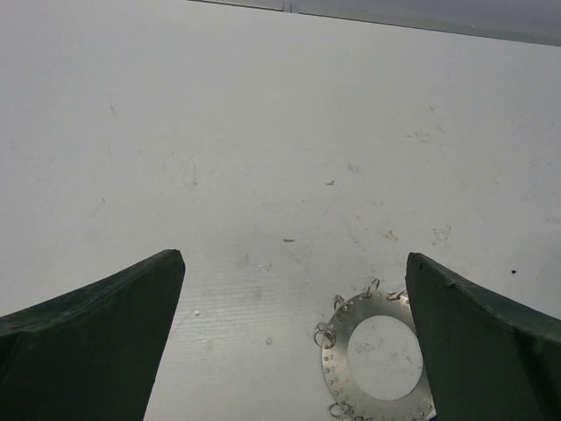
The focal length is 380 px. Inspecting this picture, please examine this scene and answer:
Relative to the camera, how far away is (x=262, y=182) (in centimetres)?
45.4

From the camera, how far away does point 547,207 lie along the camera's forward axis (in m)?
0.502

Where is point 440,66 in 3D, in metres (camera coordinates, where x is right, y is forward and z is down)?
(0.252, 0.579, -0.226)

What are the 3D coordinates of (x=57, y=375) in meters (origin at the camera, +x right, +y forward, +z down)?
(-0.045, 0.079, 0.034)

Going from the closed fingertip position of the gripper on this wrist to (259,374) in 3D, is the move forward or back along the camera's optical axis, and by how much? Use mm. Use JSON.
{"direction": "forward", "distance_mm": 223}

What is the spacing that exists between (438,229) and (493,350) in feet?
1.372

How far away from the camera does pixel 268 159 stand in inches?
18.45

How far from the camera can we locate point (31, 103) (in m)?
0.452

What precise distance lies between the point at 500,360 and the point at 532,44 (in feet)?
2.542

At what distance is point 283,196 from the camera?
452mm

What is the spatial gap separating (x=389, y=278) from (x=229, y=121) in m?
0.273

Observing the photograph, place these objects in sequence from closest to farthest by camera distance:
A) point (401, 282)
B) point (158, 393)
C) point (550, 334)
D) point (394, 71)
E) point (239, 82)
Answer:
point (550, 334), point (158, 393), point (401, 282), point (239, 82), point (394, 71)

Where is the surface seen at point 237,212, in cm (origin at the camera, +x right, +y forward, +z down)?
(-4.8, 43.5, 0.2)

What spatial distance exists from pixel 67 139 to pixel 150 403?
298mm

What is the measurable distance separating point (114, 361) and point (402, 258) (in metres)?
0.390

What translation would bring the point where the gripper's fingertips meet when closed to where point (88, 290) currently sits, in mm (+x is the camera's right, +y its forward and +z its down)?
(-56, -46, 2)

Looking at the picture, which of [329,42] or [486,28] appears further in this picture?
[486,28]

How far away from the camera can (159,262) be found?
0.129 meters

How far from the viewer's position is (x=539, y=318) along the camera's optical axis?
80 millimetres

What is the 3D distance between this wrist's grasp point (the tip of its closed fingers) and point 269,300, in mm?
264

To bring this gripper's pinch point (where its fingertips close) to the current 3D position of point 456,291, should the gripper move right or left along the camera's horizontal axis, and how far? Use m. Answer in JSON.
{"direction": "right", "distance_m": 0.041}

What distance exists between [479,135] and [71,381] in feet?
1.912

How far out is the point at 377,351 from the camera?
39.5 cm

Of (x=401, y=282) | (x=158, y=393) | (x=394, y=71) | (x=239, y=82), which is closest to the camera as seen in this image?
(x=158, y=393)

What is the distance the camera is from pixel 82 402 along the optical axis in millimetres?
87

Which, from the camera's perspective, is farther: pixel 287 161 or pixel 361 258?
pixel 287 161

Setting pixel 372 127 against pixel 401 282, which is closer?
pixel 401 282
